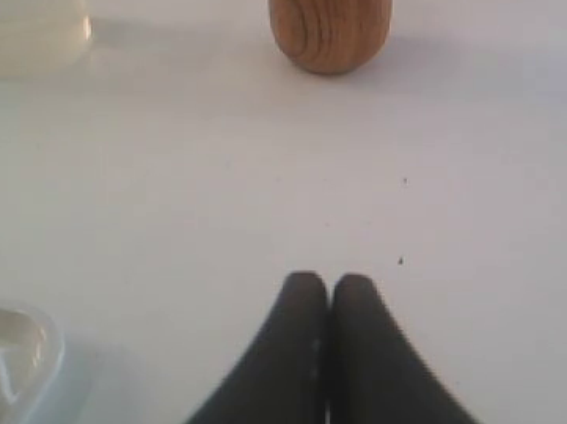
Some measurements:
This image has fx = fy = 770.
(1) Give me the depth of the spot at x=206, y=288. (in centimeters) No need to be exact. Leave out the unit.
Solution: 36
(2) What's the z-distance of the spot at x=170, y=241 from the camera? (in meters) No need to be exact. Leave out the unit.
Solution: 0.39
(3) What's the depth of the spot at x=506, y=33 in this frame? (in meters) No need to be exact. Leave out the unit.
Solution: 0.54
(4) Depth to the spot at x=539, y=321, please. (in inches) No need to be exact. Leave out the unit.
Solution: 13
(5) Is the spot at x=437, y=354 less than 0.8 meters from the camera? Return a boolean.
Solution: True
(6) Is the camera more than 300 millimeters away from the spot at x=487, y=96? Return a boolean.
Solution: True
